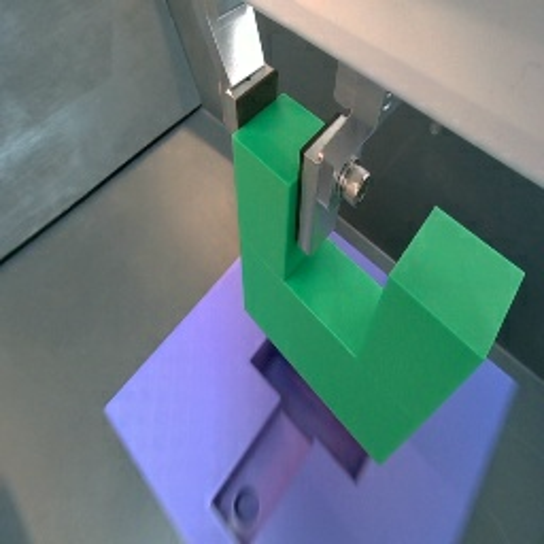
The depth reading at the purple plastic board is 0.252 m.
